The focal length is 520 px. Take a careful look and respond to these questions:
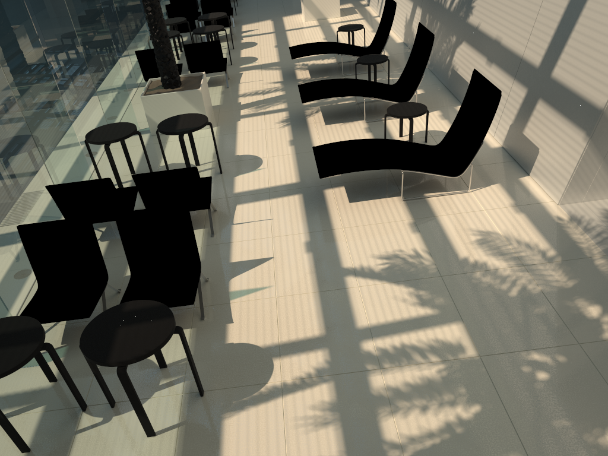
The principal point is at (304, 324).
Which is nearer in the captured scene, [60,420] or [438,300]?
[60,420]

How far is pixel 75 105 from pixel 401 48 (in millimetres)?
7298

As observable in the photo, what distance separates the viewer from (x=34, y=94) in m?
5.83

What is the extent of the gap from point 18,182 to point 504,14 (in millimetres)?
6743

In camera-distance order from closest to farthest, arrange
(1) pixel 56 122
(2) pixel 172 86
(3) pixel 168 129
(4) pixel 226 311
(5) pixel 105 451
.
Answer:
(5) pixel 105 451, (4) pixel 226 311, (1) pixel 56 122, (3) pixel 168 129, (2) pixel 172 86

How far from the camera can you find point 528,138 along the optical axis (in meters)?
6.53

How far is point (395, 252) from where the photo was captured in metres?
5.50

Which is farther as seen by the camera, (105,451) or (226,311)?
(226,311)

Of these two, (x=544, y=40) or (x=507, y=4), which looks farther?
(x=507, y=4)

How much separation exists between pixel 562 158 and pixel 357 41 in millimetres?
8120

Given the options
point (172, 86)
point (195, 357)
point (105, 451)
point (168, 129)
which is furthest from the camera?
point (172, 86)

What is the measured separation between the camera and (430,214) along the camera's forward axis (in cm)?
602

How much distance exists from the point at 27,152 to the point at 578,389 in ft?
20.2

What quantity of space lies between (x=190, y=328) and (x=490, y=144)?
200 inches

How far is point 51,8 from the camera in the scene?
7.13 metres

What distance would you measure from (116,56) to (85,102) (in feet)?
3.10

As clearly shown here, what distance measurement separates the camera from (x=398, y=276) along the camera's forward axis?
5170 millimetres

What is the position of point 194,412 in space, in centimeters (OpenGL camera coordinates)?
(-87, -70, -410)

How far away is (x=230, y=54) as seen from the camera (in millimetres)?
12467

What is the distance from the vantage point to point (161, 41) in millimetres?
8240

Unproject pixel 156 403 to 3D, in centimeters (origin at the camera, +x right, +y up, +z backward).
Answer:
(-120, -64, -421)

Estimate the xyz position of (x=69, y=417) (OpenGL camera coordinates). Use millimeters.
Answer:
(-1896, -756, -4189)

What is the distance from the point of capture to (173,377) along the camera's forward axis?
4.41 metres
